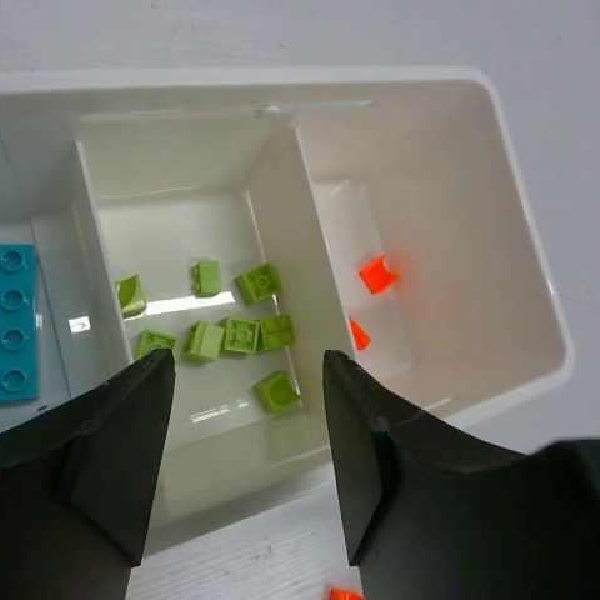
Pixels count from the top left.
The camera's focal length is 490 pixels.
[request] Should a hand pushing the small orange lego near (375,274) toward the gripper rest on its left side, camera's view?
[reply] No.
[request] Reading this image like a line of English text, which would you reach first, the small orange lego near (375,274) or the lime green brick near (275,390)?
[reply] The lime green brick.
